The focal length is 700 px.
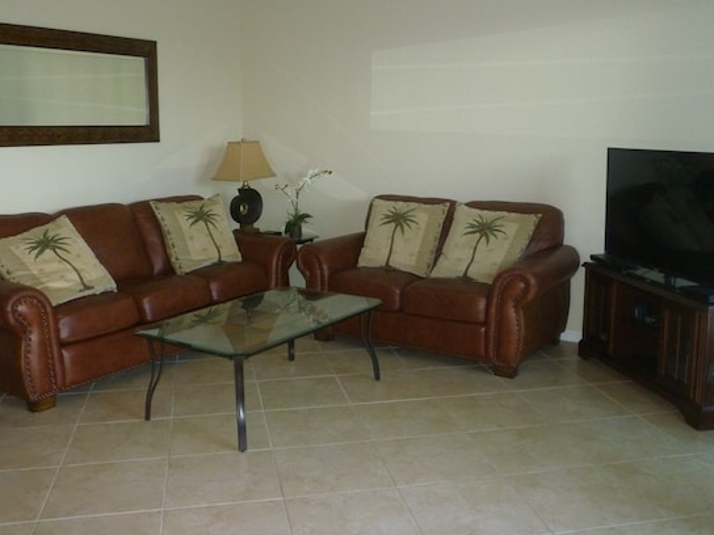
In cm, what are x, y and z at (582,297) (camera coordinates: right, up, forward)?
(142, -19, 444)

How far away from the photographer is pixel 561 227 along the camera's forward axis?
13.9 ft

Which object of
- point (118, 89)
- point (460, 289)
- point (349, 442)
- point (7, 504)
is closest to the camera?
point (7, 504)

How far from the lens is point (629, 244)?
3.80 meters

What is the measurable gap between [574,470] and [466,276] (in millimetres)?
1541

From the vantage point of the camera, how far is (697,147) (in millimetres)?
3926

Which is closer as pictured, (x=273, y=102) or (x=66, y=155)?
(x=66, y=155)

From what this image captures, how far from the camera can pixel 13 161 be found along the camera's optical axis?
4.10 metres

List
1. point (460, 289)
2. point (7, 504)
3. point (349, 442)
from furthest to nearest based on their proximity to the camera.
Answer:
point (460, 289), point (349, 442), point (7, 504)

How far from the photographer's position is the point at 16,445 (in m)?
3.05

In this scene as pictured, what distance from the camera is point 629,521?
8.12ft

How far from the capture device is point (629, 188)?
3.74m

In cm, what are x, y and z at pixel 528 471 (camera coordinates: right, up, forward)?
(69, -82, 283)

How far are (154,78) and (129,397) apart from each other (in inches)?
93.5

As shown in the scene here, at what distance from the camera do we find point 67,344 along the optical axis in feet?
11.3

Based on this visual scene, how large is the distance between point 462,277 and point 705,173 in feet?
4.76

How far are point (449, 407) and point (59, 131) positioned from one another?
287cm

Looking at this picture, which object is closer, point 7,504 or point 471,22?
point 7,504

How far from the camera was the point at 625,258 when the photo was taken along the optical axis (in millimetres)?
3859

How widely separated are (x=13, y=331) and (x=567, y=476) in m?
2.53

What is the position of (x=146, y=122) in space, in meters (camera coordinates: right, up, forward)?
(-1.47, 1.01, 4.86)

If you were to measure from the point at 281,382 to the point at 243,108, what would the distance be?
2681 millimetres

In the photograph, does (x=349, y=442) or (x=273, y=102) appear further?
(x=273, y=102)
